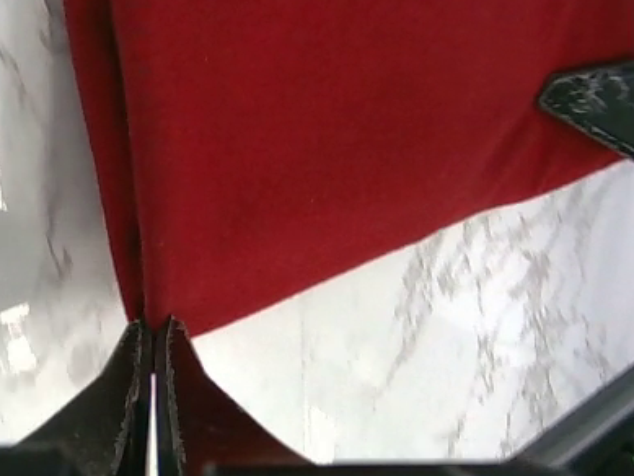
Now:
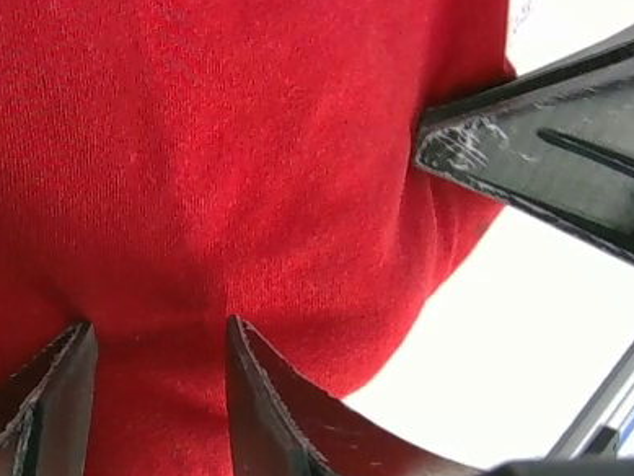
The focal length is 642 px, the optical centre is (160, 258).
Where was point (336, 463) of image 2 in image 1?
on the gripper
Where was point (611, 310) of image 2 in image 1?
out of view
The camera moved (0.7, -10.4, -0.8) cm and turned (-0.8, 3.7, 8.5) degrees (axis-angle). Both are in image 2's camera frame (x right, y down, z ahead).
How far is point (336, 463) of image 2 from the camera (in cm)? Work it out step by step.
Match in image 1: it moves with the camera, so can't triangulate
Depth ~ 7.1 cm
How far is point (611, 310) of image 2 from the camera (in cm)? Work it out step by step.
Match in image 1: out of view, so can't triangulate
Depth ~ 44.9 cm
